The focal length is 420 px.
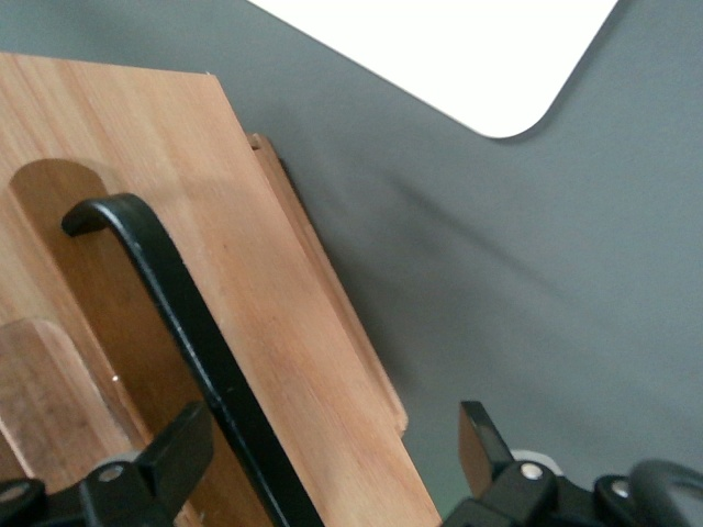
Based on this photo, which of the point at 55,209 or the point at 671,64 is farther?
the point at 671,64

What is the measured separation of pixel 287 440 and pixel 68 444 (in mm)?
84

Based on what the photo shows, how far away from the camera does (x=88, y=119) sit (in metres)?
0.164

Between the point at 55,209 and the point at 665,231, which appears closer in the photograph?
the point at 55,209

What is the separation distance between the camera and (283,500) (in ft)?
0.445

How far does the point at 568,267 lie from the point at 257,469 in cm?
28.2

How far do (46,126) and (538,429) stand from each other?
1.361 ft

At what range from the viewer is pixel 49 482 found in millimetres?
129

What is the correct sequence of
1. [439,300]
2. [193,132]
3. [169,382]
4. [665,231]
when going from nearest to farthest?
[169,382], [193,132], [665,231], [439,300]

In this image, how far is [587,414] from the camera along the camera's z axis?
0.358m

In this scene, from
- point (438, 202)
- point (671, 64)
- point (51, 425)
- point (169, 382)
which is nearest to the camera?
point (51, 425)

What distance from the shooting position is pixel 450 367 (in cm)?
40.6

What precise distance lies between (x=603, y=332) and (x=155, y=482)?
0.332 m

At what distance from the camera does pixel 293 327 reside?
21.4 cm

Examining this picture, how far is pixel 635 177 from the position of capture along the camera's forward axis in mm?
288

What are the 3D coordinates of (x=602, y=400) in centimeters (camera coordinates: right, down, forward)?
(20.3, 11.3, 34.7)

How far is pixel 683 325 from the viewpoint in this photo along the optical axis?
11.91 inches

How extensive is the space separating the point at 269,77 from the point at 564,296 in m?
0.326

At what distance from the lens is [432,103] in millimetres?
332

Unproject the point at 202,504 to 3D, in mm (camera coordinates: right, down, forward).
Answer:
(-55, 86, 149)

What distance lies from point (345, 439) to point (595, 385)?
0.243 metres

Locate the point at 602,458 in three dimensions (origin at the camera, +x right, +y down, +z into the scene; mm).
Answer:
(213, 169, 363)

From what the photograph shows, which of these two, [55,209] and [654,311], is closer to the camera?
[55,209]
